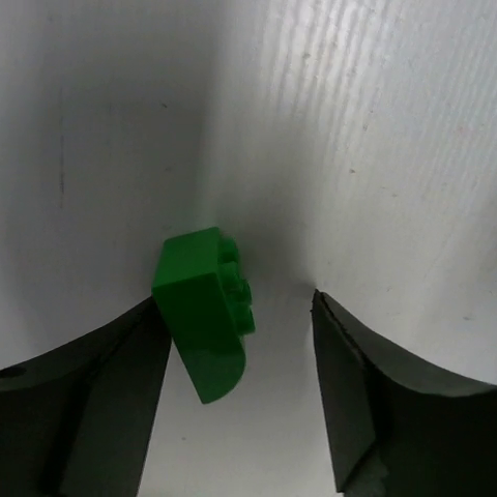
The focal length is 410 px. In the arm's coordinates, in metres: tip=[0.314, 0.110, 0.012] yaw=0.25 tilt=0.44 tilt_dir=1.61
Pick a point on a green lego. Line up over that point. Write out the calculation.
Green lego: pixel (202, 295)
Going straight down, the gripper lands at: (242, 299)
Offset right in the picture: about -0.012 m
Offset up in the picture: about 0.023 m
Picture right, in the arm's axes = (cos(yaw), sin(yaw)) = (cos(0.25), sin(0.25)) = (0.969, 0.247)
Picture up, in the arm's axes = (-sin(yaw), cos(yaw)) = (-0.247, 0.969)
Move = offset right * picture right + offset up * picture up = -0.012 * (0.969, 0.247) + 0.023 * (-0.247, 0.969) = (-0.017, 0.019) m
Goal = tip + move = (0.314, 0.110) + (-0.017, 0.019) = (0.297, 0.129) m
Length of the move = sqrt((-0.017)^2 + 0.019^2) = 0.025 m
Lined up before moving (within 0.02 m)? 0.025 >= 0.02, so no
